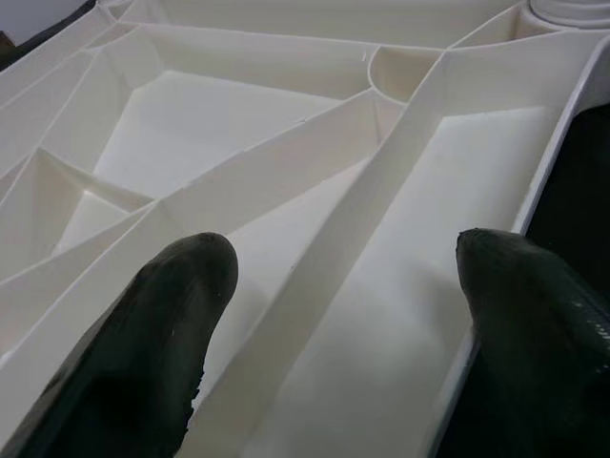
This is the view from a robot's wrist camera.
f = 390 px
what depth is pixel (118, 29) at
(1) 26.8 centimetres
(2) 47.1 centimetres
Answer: 1
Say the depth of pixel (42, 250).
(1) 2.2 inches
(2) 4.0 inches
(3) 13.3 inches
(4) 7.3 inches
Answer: 4
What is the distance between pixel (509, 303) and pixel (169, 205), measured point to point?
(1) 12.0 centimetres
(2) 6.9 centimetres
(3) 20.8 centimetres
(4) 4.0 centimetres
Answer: 1
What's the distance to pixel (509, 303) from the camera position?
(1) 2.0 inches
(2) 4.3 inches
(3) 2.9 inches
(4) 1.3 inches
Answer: 3
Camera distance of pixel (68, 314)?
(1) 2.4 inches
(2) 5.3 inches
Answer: 2
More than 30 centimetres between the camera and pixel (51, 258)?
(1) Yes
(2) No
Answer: 2
